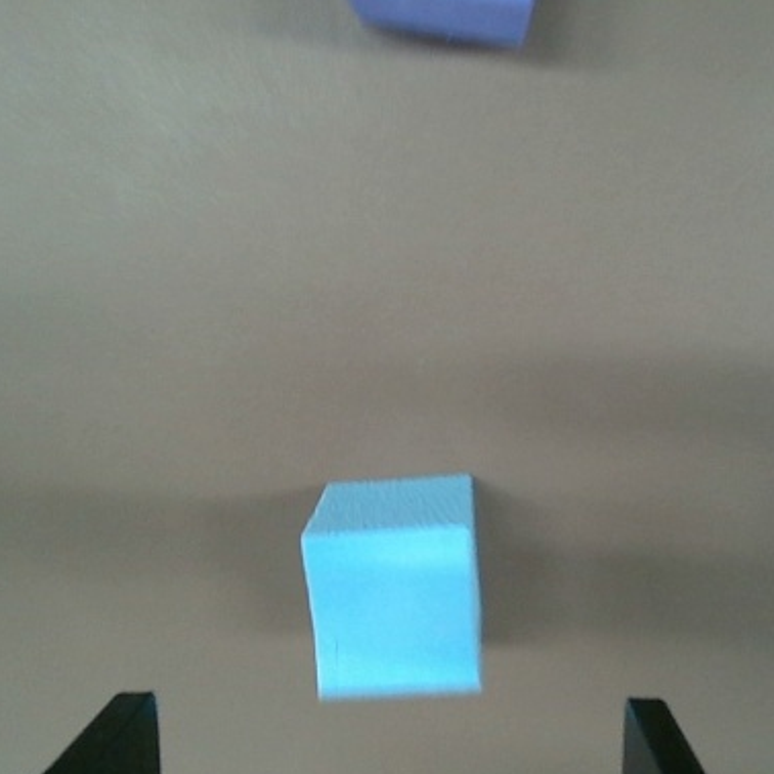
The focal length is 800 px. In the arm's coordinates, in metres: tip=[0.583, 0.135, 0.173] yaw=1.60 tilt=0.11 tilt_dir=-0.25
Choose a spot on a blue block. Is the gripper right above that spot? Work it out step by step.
Blue block: at (390, 555)
Going straight down, the gripper lands at: (427, 523)
Gap right in the picture ≈ -0.013 m
Gap up in the picture ≈ -0.010 m
Picture right, in the arm's axes = (cos(yaw), sin(yaw)) = (cos(1.60), sin(1.60)) = (-0.029, 1.000)
Picture up, in the arm's axes = (-sin(yaw), cos(yaw)) = (-1.000, -0.029)
Move = gap right × picture right + gap up × picture up = -0.013 × (-0.029, 1.000) + (-0.010) × (-1.000, -0.029) = (0.010, -0.013) m
Target = tip + move = (0.583, 0.135) + (0.010, -0.013) = (0.593, 0.122) m
Length of the move = √(0.010² + (-0.013)²) = 0.016 m
Lined up (within 0.02 m)? 0.016 < 0.02, so yes
